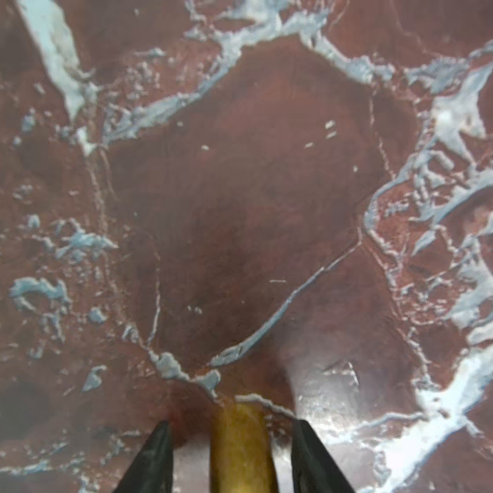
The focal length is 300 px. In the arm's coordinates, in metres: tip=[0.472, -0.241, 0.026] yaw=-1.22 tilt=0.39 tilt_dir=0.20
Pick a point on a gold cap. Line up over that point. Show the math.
Gold cap: pixel (242, 468)
Where the gripper would land: (232, 432)
Offset right in the image ≈ 0.002 m
Offset up in the image ≈ 0.005 m, after correcting for the viewing angle (in raw pixels, the point is below the landing spot)
Image right, in the arm's axes = (cos(yaw), sin(yaw)) = (cos(-1.22), sin(-1.22)) = (0.344, -0.939)
Image up, in the arm's axes = (-sin(yaw), cos(yaw)) = (0.939, 0.344)
Move = offset right * image right + offset up * image up = 0.002 * (0.344, -0.939) + 0.005 * (0.939, 0.344) = (0.005, 0.000) m
Goal = tip + move = (0.472, -0.241) + (0.005, 0.000) = (0.477, -0.241) m
Distance to move = sqrt(0.005^2 + 0.000^2) = 0.005 m
Lined up before the move (within 0.02 m)? 0.005 < 0.02, so yes
